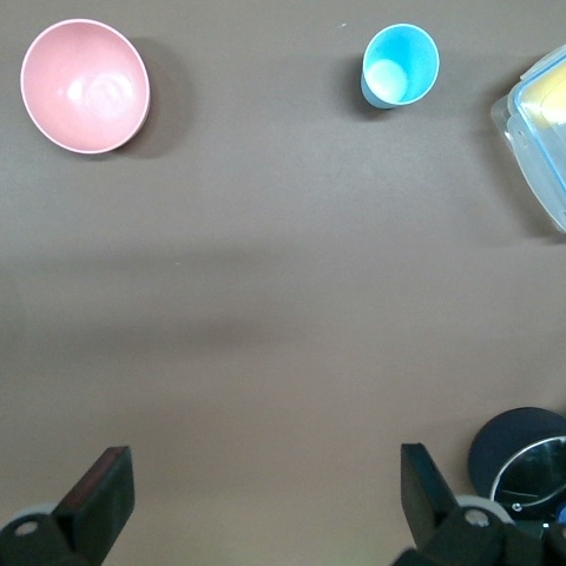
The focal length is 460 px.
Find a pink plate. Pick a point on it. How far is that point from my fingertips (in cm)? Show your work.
Where the fingertips would meet: at (268, 451), depth ~ 16.4 cm
Pink plate: at (85, 81), depth ~ 51.7 cm
Forward = object depth - fingertip depth = 51.7 - 16.4 = 35.3 cm
Right of the fingertips ~ -23.3 cm
Down from the fingertips ~ -29.2 cm
Straight-line distance = sqrt(forward**2 + right**2 + down**2) = sqrt(35.3**2 + (-23.3)**2 + (-29.2)**2) = 51.4 cm
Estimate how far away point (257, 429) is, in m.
0.615
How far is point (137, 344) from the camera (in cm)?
59.0
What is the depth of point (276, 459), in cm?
62.4
